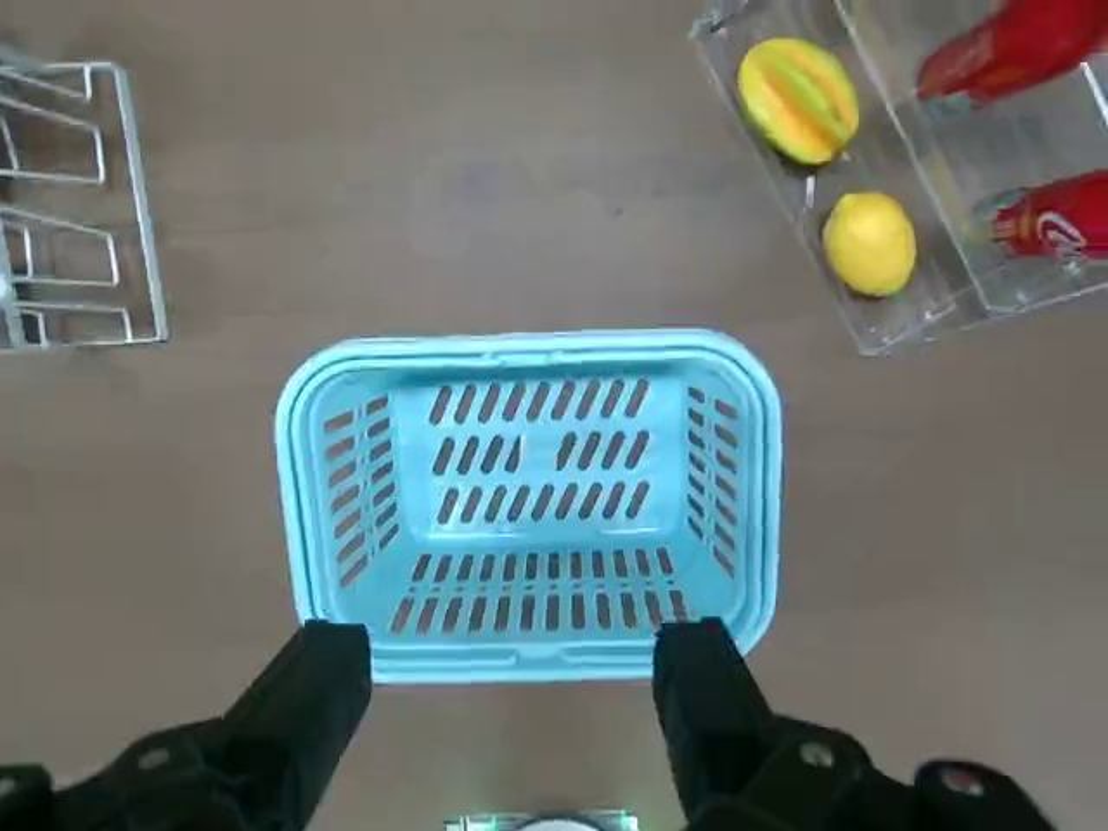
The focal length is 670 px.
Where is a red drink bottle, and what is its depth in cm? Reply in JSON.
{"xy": [1051, 224], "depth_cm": 40.5}
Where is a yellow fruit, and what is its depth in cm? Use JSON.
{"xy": [869, 241], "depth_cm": 51.2}
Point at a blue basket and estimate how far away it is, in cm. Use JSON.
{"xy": [528, 492], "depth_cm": 61.6}
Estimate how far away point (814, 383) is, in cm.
59.5
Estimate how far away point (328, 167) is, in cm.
56.8
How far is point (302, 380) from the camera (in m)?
0.420
